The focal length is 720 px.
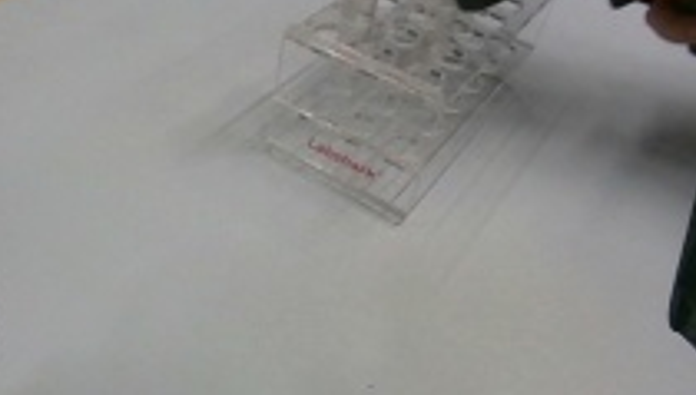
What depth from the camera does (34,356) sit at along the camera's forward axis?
257 millimetres

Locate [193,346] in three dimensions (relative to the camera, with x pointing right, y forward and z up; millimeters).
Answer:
(-60, 275, -57)

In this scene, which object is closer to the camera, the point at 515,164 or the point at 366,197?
the point at 366,197

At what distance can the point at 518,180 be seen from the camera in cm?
38.7

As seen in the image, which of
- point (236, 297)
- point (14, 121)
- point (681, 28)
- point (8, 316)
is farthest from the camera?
point (681, 28)

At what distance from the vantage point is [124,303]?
0.926 ft

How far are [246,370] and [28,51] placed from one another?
0.780 feet

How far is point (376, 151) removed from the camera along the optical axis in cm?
34.3

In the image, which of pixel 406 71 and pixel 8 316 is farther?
pixel 406 71

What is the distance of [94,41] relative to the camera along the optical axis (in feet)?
1.342

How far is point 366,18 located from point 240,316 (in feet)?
0.493

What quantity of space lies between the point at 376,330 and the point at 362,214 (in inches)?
2.62

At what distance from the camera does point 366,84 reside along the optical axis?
0.320m

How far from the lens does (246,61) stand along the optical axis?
0.423 metres

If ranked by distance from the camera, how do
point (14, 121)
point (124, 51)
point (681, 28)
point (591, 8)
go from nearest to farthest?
point (14, 121) < point (681, 28) < point (124, 51) < point (591, 8)

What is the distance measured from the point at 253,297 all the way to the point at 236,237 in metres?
0.034

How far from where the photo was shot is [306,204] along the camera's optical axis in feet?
1.131

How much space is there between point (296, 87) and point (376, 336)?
0.564ft

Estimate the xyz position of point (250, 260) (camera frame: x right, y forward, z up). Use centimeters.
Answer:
(-4.3, 31.2, -2.7)

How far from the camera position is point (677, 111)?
0.465 meters

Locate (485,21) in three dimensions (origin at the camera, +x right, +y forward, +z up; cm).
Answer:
(6.7, 36.3, 8.7)

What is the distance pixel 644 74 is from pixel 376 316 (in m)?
0.290

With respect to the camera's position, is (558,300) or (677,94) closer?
(558,300)
